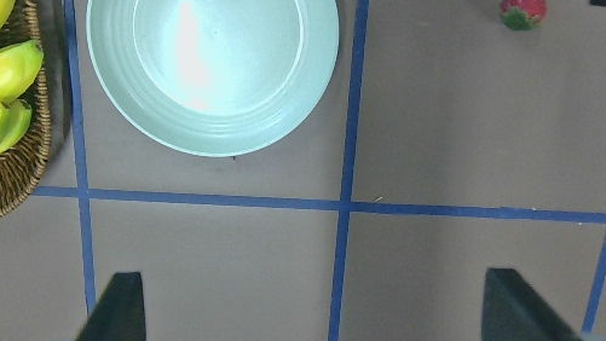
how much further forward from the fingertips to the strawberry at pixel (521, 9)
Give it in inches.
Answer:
It's 11.3in.
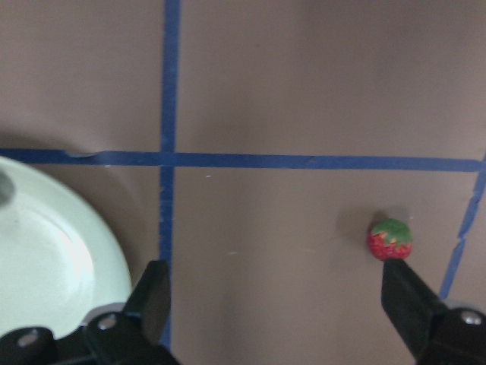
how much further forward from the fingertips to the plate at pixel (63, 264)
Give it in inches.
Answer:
It's 3.0in.
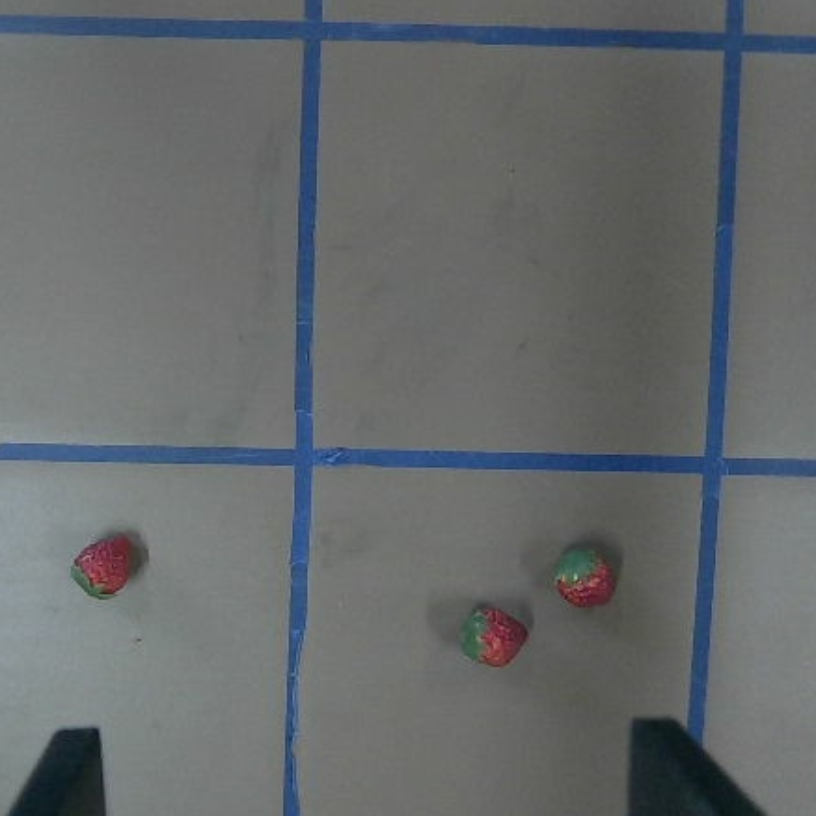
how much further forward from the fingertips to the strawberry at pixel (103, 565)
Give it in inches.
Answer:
It's 12.0in.
